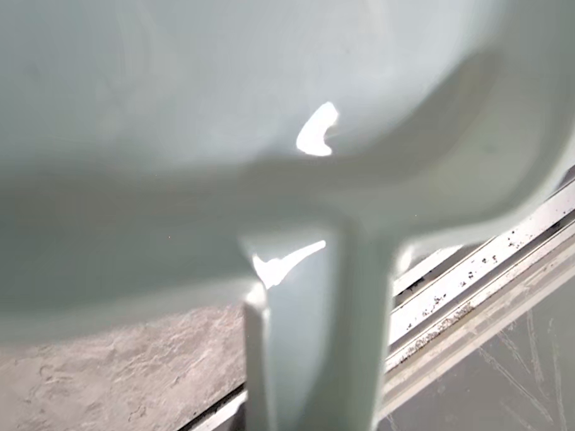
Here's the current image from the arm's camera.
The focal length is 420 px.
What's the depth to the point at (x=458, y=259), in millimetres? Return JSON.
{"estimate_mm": 247}
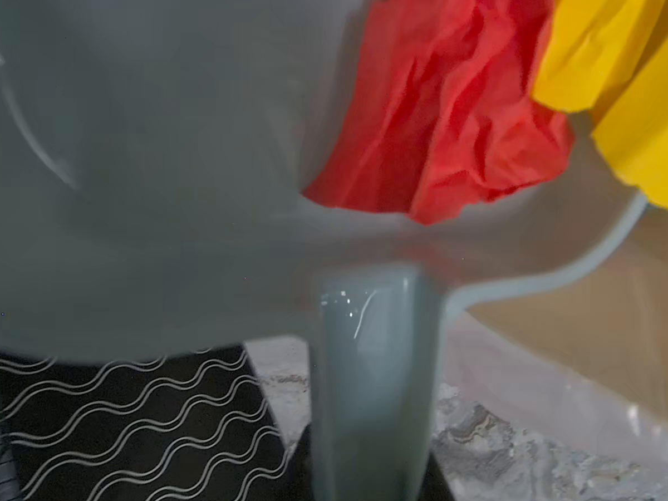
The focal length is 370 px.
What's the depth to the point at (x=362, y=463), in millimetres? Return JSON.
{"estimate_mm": 70}
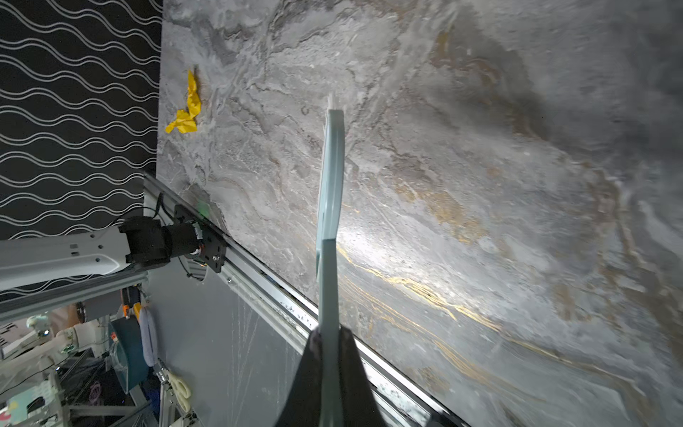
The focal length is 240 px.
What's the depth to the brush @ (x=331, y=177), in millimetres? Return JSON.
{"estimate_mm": 105}
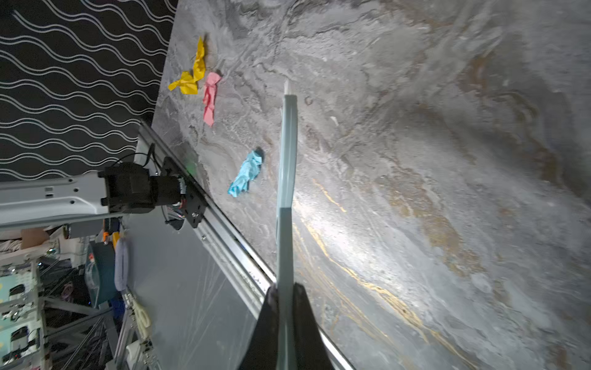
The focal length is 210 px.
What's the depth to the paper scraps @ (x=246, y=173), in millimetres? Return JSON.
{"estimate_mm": 354}
